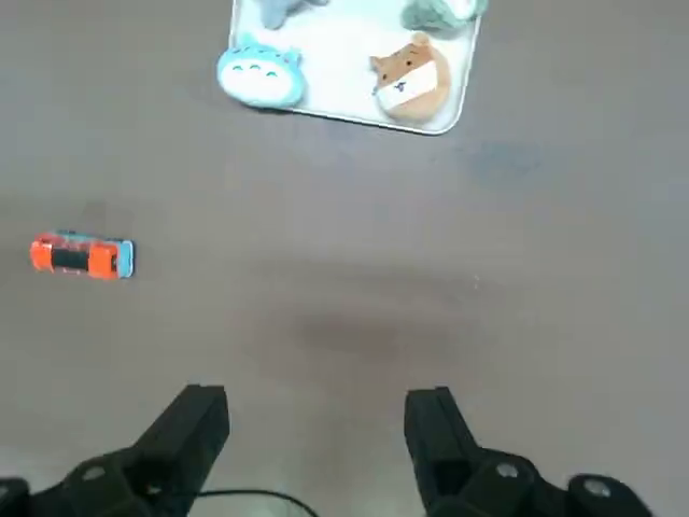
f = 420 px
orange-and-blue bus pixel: (82,256)
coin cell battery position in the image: No coin cell battery visible.
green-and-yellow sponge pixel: Not in view.
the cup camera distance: No cup in view.
